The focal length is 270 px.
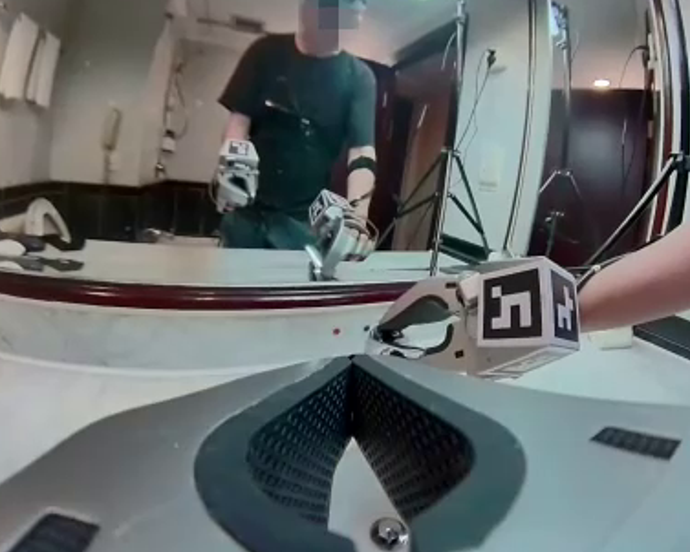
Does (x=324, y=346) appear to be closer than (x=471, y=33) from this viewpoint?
Yes

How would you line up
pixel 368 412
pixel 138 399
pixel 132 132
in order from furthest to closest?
1. pixel 132 132
2. pixel 138 399
3. pixel 368 412

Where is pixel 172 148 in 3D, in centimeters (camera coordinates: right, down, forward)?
(-132.5, -91.4, 174.4)

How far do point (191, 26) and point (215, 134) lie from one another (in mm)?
823

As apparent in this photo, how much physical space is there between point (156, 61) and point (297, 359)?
70.65 inches

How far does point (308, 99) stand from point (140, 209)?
4.332ft

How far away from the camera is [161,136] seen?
1.588 m

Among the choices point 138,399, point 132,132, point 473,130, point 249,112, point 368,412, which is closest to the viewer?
point 368,412

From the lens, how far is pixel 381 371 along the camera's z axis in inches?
4.15

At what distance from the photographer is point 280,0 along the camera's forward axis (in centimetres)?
115.3

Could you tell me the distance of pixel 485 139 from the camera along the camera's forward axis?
3.004 feet

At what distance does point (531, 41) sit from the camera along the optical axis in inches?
25.86

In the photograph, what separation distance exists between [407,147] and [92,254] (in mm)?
1875

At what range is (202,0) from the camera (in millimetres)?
1081

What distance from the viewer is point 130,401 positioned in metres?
0.287

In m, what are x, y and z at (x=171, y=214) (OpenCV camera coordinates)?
(-1.387, -0.439, 1.946)

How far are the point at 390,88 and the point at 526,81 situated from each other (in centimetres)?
117.2

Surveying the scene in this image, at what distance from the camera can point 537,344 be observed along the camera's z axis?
0.167m

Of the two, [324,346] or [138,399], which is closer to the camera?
[138,399]

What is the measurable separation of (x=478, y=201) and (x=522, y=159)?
0.766 feet

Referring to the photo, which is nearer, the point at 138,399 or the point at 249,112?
the point at 138,399

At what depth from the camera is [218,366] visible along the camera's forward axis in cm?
37.6

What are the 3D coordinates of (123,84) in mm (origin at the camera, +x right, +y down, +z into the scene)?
(-1252, -988, 1039)
